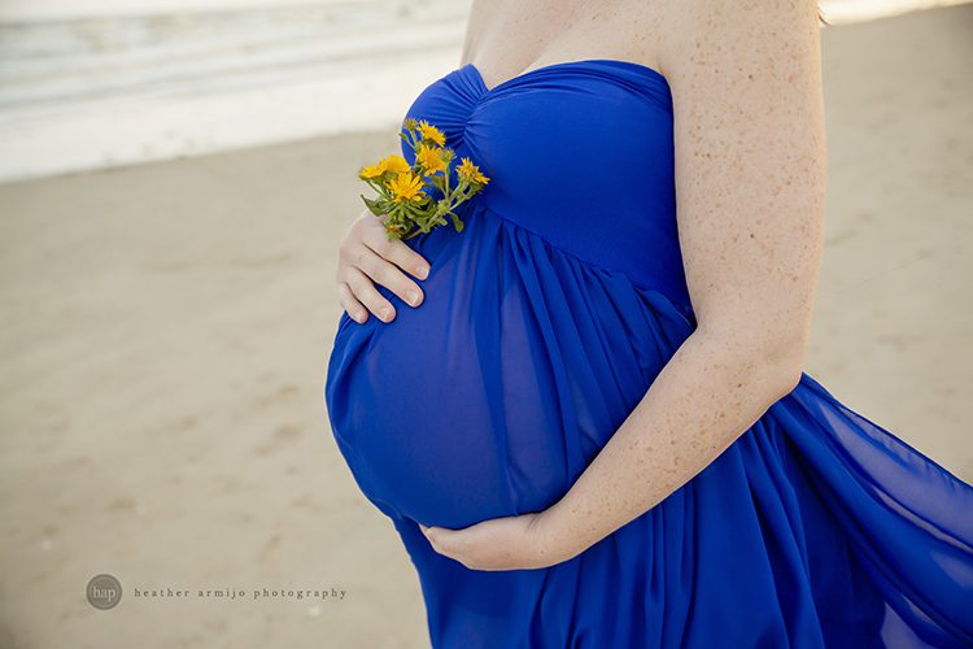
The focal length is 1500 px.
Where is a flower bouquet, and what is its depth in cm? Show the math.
Pixel: (420, 183)
Endpoints: (384, 221), (453, 152)
Apparent size = √((453 - 384)² + (221 - 152)²) = 98 px
Physical size ≈ 8.5 cm
Distance from the camera = focal length × physical size / apparent size = 1500 × 8.5 / 98 = 130.1 cm
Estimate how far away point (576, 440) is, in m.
1.275
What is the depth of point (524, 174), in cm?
126.2
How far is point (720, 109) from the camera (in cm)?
115.9
